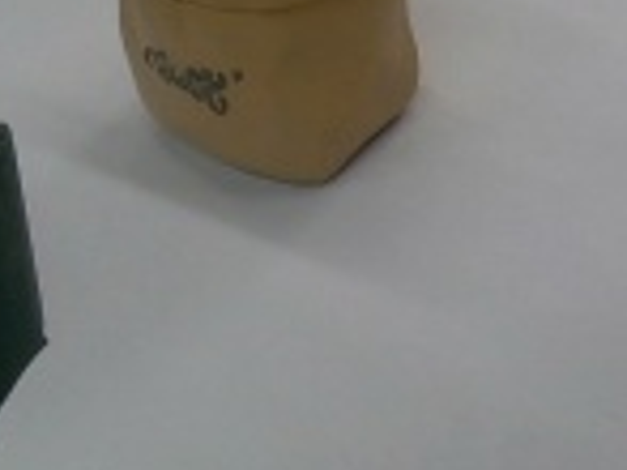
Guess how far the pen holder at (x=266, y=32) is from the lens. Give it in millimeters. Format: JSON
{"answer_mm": 228}
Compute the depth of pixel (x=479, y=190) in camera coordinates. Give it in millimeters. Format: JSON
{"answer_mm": 254}
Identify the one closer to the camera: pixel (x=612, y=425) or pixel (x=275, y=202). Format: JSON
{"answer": "pixel (x=612, y=425)"}
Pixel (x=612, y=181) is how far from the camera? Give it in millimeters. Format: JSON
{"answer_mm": 247}
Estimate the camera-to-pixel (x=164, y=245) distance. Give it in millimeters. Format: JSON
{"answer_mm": 256}
